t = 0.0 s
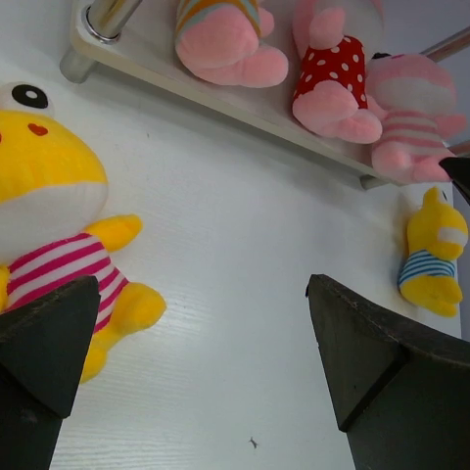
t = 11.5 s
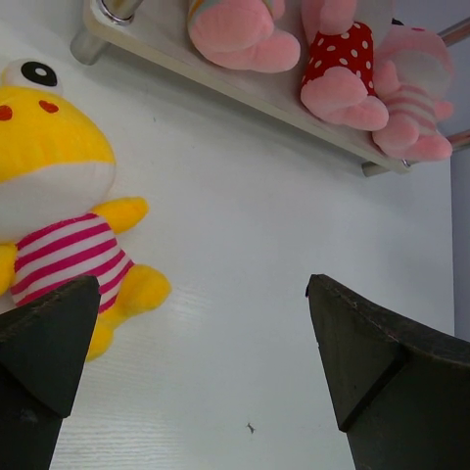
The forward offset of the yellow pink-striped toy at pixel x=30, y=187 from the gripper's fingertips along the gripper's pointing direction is 3 inches.
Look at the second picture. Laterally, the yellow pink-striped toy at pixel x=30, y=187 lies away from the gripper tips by 4 inches left.
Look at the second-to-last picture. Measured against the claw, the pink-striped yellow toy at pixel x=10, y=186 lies left.
